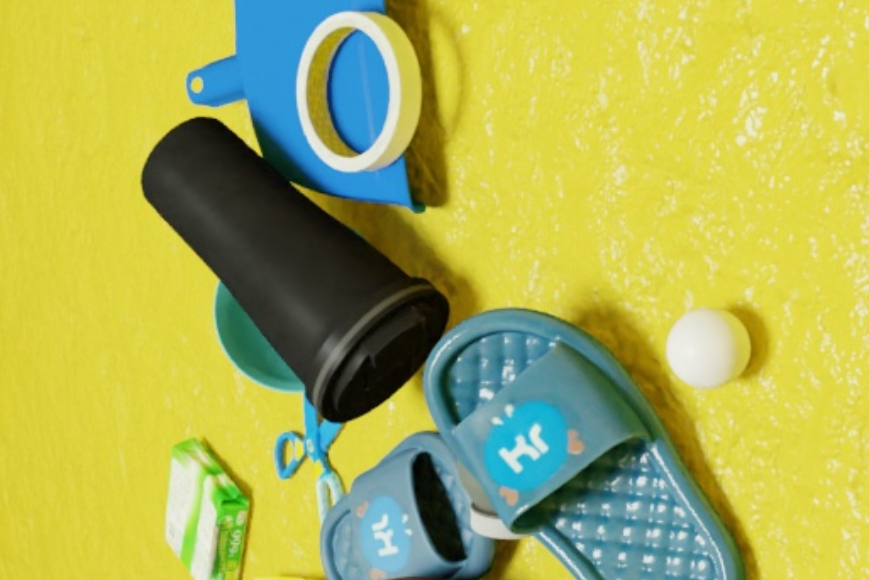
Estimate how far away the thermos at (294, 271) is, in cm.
99.1
